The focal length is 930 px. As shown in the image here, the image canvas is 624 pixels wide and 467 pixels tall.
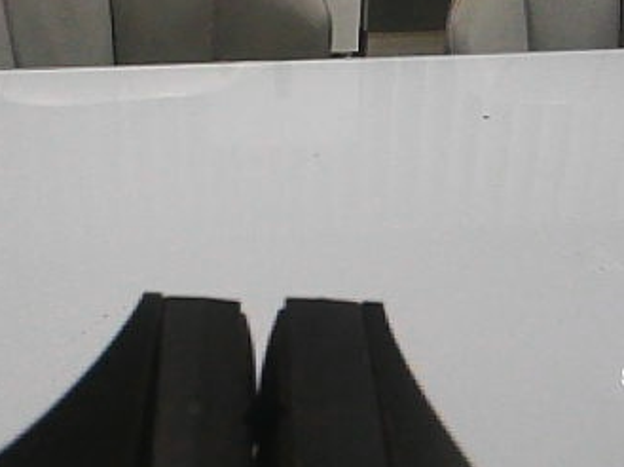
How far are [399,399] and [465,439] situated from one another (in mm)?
324

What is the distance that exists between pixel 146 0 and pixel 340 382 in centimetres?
110.0

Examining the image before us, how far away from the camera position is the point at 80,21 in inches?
44.15

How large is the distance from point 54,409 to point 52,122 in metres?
0.693

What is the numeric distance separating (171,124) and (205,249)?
0.222 meters

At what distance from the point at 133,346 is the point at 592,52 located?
92.7cm

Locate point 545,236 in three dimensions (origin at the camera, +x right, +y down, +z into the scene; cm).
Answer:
(14.2, 0.1, 57.9)

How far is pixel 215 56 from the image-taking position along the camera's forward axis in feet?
3.725

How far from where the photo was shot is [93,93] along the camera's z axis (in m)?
0.811

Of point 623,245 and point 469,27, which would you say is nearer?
point 623,245

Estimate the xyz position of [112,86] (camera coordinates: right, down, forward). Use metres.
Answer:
(-0.182, -0.134, 0.834)

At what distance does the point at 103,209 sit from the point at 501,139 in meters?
0.315

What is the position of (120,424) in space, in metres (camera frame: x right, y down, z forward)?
(-0.018, 0.017, 0.087)

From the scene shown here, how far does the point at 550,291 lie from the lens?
0.521 meters

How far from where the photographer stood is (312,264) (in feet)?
1.775

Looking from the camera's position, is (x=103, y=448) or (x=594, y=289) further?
(x=594, y=289)

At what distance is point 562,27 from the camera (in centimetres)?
111.0

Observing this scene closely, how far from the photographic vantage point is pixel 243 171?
66.2cm

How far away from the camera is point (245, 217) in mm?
595

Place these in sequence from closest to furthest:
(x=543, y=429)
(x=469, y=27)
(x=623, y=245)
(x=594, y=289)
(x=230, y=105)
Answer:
(x=543, y=429), (x=594, y=289), (x=623, y=245), (x=230, y=105), (x=469, y=27)

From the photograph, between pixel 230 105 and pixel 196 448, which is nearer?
pixel 196 448

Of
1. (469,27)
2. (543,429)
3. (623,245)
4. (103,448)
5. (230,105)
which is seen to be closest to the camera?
(103,448)

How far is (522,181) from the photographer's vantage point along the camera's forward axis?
2.139 ft
